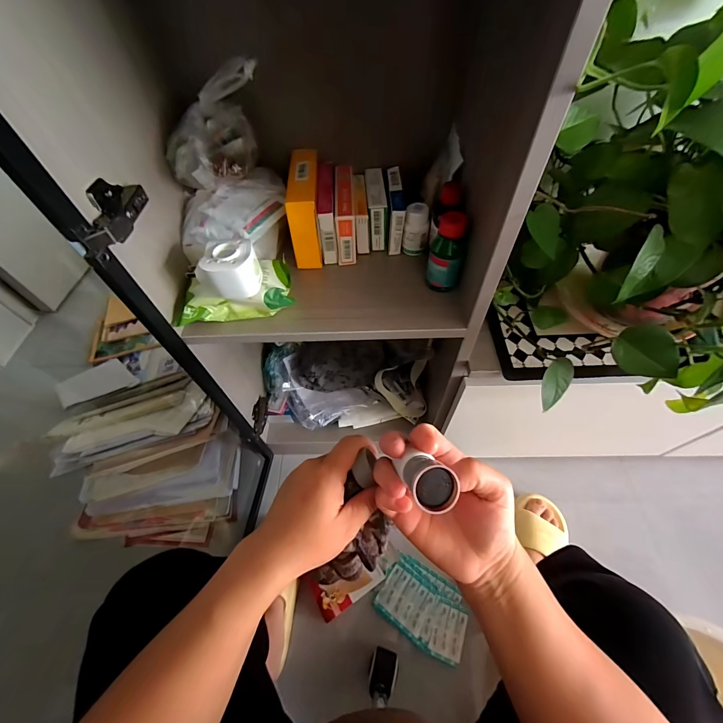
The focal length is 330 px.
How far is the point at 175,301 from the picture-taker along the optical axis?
41.0 centimetres

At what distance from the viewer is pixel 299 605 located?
657 millimetres

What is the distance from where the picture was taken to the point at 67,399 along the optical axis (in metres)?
0.852

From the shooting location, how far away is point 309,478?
25.6 centimetres

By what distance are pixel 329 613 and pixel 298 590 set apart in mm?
84

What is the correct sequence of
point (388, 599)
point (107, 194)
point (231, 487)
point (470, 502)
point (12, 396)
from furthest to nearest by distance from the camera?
point (12, 396), point (231, 487), point (388, 599), point (107, 194), point (470, 502)

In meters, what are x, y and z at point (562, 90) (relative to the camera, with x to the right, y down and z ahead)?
(0.130, -0.175, 0.212)

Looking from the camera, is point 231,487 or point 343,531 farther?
point 231,487

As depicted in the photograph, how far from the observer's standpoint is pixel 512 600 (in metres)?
0.229

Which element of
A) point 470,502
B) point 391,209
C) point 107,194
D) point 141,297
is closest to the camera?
point 470,502

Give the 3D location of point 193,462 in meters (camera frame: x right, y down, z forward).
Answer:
(-0.382, 0.229, 0.745)

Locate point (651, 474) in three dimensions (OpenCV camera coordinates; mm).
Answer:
(649, 252, 733)

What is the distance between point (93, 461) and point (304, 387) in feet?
1.497

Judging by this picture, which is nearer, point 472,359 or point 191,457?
point 472,359

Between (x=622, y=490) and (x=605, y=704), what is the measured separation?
0.704 metres

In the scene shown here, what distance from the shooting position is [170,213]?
40.8 cm

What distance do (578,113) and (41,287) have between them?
4.711ft

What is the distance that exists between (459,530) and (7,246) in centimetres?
139.7

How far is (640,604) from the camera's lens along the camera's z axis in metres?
0.292

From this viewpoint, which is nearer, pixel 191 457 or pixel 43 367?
pixel 191 457

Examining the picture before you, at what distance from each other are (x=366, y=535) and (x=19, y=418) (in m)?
1.301

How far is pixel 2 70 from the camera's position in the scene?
0.722 ft

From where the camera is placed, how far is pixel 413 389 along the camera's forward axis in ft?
2.382
